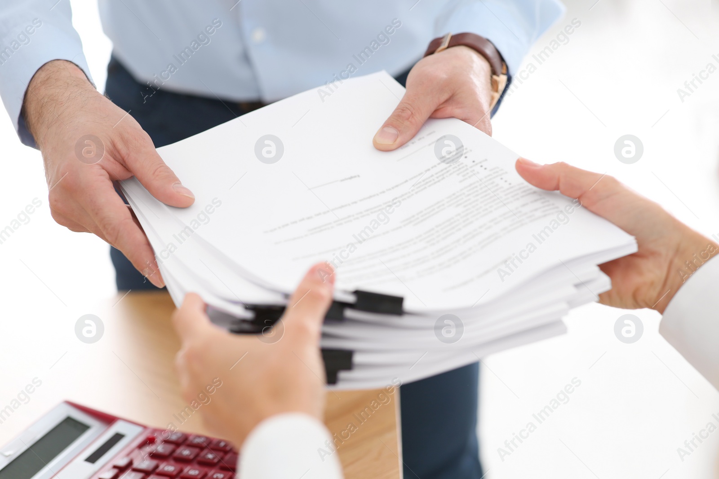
In camera coordinates, the spot at pixel (215, 12) has a depth of 30.5 inches.
Looking through the camera, the black binder clip at (378, 303) is about 18.9 inches away.
Along the camera's viewing axis, the white paper document at (377, 230) is 21.7 inches out.
The Euclidean distance from the white paper document at (377, 230) to the black binder clip at (378, 303) measures 3.3 inches.
The spot at pixel (215, 12) lies at a distance from the spot at pixel (351, 116) of about 7.5 inches.
Of the spot at pixel (351, 116) and the spot at pixel (416, 11), the camera is farther from the spot at pixel (416, 11).
Measured from the camera, the spot at pixel (170, 103) is 31.9 inches away.
